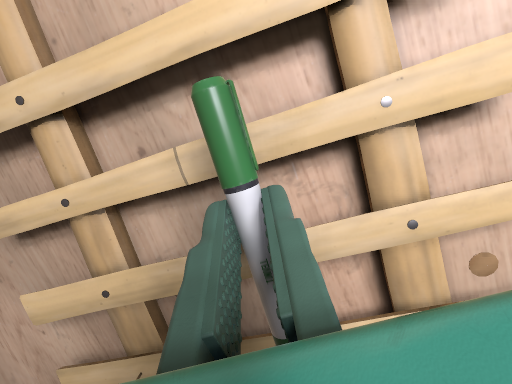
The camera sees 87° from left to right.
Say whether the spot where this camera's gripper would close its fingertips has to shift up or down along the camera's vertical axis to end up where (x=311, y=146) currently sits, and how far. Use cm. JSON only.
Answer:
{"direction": "up", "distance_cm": 3.0}

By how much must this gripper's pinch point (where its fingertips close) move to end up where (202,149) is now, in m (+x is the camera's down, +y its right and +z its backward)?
(-0.030, -0.030, -0.023)

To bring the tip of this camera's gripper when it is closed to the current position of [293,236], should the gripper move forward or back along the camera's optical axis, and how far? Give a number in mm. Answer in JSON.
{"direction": "back", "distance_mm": 59}

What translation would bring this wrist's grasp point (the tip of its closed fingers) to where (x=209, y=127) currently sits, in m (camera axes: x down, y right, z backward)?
(-0.030, -0.016, 0.032)

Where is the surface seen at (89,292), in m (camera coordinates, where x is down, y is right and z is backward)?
(0.077, -0.128, -0.205)

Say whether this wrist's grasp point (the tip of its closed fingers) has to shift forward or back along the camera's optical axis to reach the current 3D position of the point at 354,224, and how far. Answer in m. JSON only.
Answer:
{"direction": "forward", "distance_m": 0.020}

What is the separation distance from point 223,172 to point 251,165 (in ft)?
0.043

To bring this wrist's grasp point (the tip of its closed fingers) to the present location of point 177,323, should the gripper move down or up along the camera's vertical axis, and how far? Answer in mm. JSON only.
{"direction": "down", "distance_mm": 32}

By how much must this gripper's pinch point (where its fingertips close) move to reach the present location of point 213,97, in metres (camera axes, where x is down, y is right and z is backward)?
(-0.042, -0.014, 0.035)

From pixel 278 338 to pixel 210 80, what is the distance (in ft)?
0.413

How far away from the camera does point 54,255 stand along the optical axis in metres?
0.237

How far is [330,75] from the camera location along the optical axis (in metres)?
0.176

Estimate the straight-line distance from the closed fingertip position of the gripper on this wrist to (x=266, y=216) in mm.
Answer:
43

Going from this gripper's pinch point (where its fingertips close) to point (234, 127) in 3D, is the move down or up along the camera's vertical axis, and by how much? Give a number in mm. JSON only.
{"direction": "up", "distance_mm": 30}

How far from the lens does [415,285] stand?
17.7 cm

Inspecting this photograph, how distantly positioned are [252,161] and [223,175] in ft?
0.049

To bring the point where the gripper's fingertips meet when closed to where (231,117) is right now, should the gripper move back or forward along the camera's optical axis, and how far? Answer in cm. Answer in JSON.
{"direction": "back", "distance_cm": 3.2}

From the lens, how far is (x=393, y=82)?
0.147 m

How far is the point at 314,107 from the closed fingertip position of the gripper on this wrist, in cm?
6.5

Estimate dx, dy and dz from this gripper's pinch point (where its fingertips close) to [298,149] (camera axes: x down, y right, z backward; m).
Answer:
(-0.028, 0.029, -0.016)
